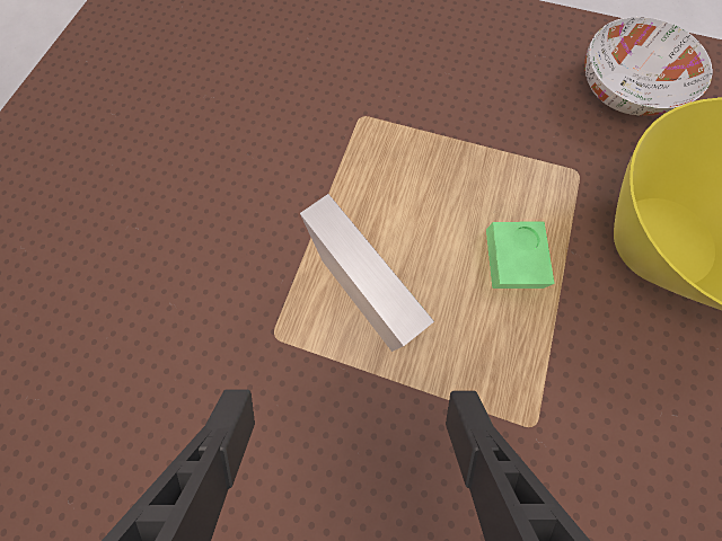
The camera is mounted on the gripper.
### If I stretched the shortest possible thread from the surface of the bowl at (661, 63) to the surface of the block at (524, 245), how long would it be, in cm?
16.2 cm.

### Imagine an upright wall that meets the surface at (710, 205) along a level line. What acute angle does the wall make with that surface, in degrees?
32°.

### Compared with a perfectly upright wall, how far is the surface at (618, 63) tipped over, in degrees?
59°.

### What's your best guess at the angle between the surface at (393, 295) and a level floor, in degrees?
0°.

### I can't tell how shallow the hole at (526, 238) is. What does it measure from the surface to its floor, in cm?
0.5 cm.

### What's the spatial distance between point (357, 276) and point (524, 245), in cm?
20.2 cm.

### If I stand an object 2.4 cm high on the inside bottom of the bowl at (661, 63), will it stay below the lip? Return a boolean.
True

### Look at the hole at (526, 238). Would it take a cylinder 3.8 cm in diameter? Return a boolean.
False

